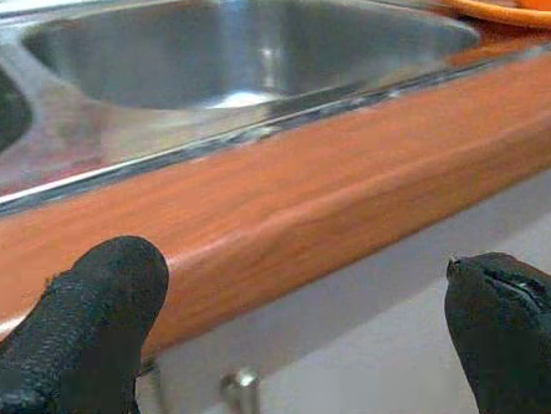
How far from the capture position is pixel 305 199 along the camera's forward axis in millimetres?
168

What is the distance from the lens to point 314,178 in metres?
0.18

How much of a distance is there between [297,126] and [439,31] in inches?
10.75

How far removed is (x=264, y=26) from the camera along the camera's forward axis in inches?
25.67

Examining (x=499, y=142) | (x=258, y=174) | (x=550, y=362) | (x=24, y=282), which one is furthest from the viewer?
(x=499, y=142)

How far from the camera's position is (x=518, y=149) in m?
0.22

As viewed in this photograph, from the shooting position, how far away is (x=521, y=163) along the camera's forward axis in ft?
0.76

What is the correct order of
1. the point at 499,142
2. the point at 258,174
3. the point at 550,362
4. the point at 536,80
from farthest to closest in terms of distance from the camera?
the point at 536,80 > the point at 499,142 > the point at 258,174 > the point at 550,362

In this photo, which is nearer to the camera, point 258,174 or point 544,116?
point 258,174

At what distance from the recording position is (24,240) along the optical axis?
14.7cm

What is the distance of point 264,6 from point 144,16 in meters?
0.16

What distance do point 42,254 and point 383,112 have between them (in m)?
0.16

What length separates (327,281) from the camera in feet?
0.65

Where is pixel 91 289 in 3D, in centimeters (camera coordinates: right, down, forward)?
(-2.8, 1.3, 7.7)

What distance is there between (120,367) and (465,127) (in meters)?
0.19

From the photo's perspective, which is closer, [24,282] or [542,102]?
[24,282]

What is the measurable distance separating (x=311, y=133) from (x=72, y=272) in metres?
0.15

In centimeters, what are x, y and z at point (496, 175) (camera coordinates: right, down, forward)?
(9.6, -1.3, 22.2)

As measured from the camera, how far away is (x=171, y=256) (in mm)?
141

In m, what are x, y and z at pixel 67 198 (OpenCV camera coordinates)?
(-0.069, -0.003, 0.167)

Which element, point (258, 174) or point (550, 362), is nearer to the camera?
point (550, 362)

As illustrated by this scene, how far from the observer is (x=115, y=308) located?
7.7cm

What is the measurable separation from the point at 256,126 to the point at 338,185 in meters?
0.06
